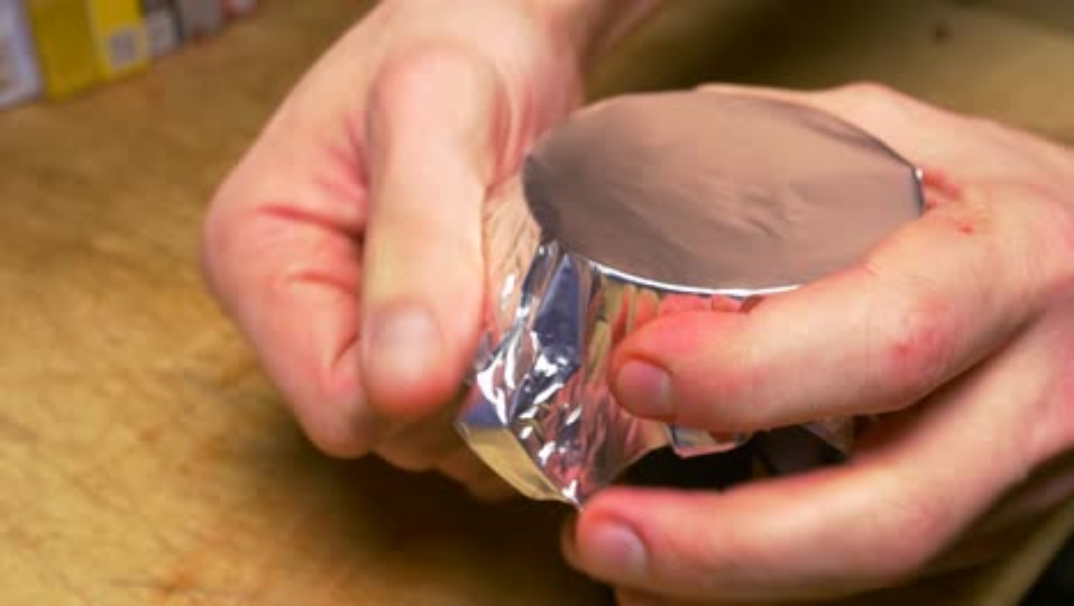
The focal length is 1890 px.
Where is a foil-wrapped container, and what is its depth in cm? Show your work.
Location: (659, 258)
Edges: (467, 441), (829, 115)
Apparent size = sqrt((829 - 467)^2 + (441 - 115)^2) = 487 px
True size ≈ 8.3 cm
Distance from the camera = focal length * true size / apparent size = 1890 * 8.3 / 487 = 32.2 cm
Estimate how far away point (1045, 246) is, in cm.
33.3
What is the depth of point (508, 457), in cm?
31.8
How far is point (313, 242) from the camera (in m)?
0.366
